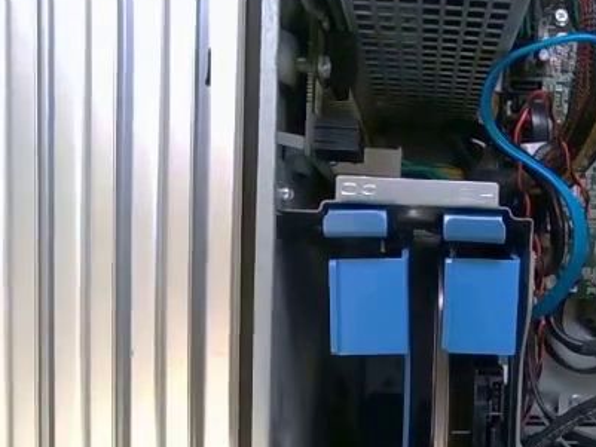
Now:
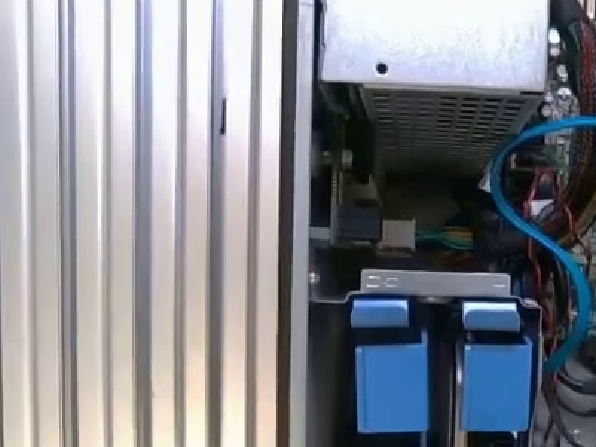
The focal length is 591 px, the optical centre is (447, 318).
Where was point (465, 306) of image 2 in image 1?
[448, 217]
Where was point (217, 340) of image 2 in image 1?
[200, 297]
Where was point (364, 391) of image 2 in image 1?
[338, 308]
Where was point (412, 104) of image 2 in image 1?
[393, 1]
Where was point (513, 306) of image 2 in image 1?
[500, 218]
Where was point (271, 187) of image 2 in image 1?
hidden
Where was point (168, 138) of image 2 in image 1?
[151, 86]
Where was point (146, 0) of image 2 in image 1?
out of view
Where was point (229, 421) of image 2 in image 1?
[212, 381]
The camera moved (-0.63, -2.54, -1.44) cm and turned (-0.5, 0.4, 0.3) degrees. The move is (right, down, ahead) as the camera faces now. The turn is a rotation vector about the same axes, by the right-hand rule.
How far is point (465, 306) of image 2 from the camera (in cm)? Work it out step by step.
Same point in image 1: (448, 217)
Lens distortion: small
Corrected for the turn = (448, 217) rotated by (0.5, -0.4, -0.3) degrees = (443, 212)
Disparity in y = 212 - 306 = -94 px
Pixels from centre = 212 - 318 = -106 px
Depth = (focal length · move down - pixels from centre · move ahead) / disparity = (591 · (-2.54) - (-106) · (-1.44)) / (-94) = (-1501.14 - 152.64) / (-94) = -1653.78 / (-94) = 17.6 cm
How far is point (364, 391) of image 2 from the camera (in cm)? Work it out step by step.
Same point in image 1: (338, 308)
Lens distortion: small
Corrected for the turn = (338, 308) rotated by (0.5, -0.4, -0.3) degrees = (334, 303)
Disparity in y = 303 - 391 = -88 px
Pixels from centre = 303 - 318 = -15 px
Depth = (focal length · move down - pixels from centre · move ahead) / disparity = (591 · (-2.54) - (-15) · (-1.44)) / (-88) = (-1501.14 - 21.6) / (-88) = -1522.74 / (-88) = 17.3 cm
